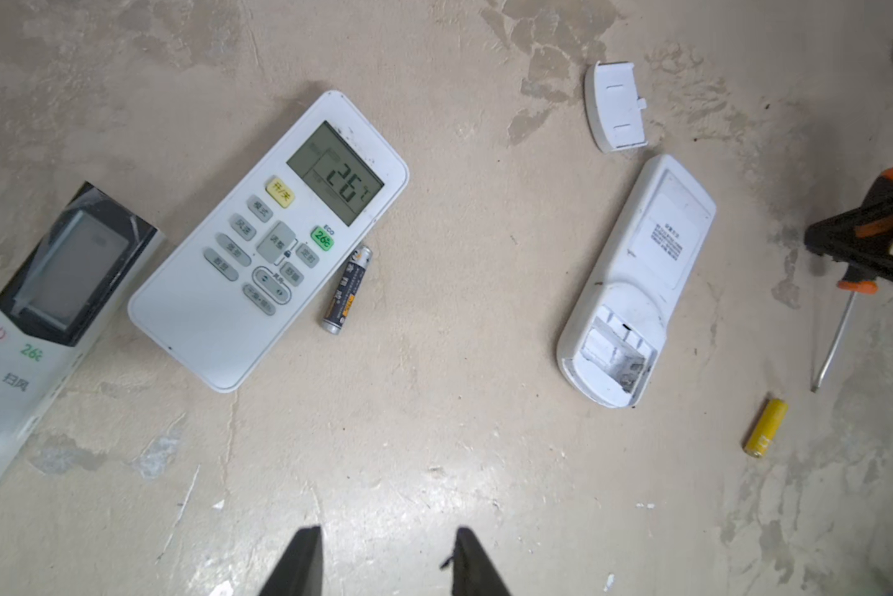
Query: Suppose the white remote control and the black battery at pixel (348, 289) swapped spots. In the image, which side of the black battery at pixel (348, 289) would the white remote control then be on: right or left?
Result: left
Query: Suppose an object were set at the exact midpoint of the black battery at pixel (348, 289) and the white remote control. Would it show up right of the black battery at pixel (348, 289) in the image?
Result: yes
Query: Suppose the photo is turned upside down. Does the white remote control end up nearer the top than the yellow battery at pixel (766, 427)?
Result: no
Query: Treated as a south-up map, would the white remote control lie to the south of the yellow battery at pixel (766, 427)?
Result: yes
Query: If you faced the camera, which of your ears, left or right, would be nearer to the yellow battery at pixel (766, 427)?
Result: left
